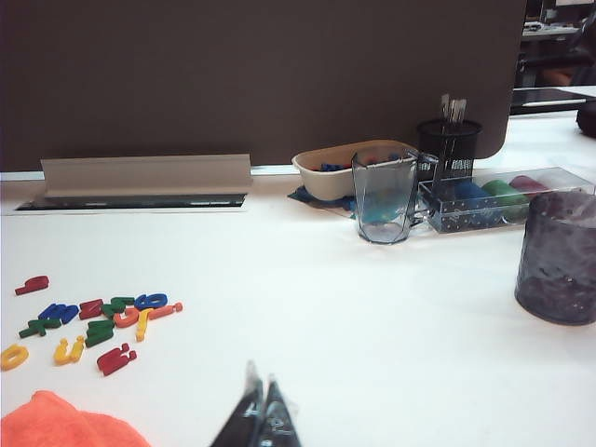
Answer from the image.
Question: depth from camera for the orange cloth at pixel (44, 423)
(Unit: inches)
Answer: 11.1 in

Question: In this wrist-cam shot, is the orange cloth on the left or the right side of the fingers?
Answer: Left

Question: My hand camera: how far up or down to the orange cloth from my aim (inches)?
Answer: 7.1 in down

